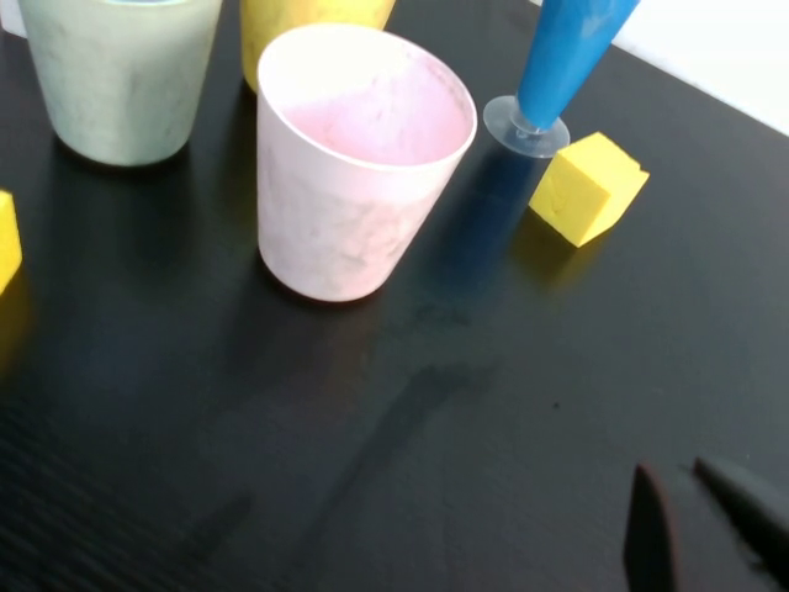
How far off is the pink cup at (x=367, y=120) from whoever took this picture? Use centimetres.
Close to 31.0 cm.

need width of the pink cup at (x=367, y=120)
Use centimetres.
About 7.0 cm, judging by the image.

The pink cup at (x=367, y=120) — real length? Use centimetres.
Looks like 10.4 cm.

